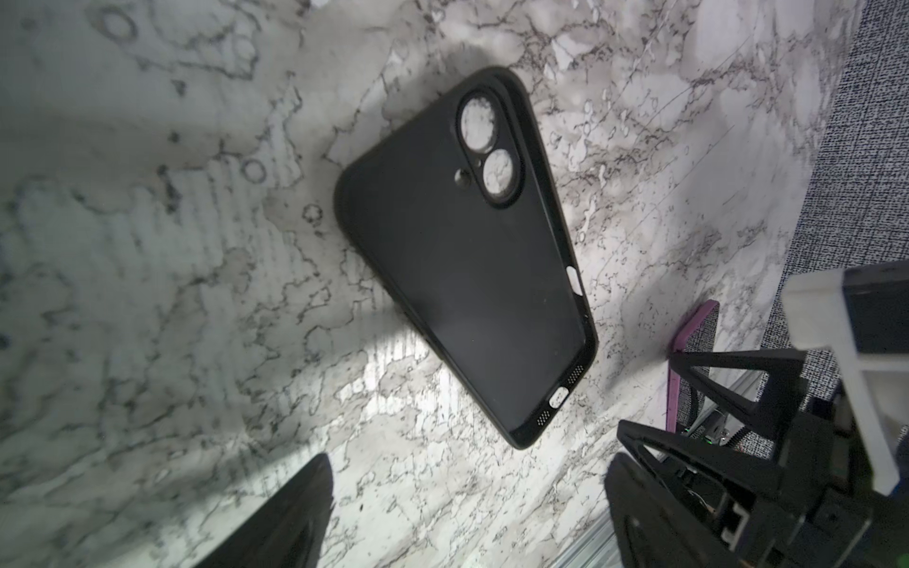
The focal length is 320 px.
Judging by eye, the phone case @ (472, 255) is 12.3 cm from the camera.
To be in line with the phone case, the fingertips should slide 0.4 cm to the right.
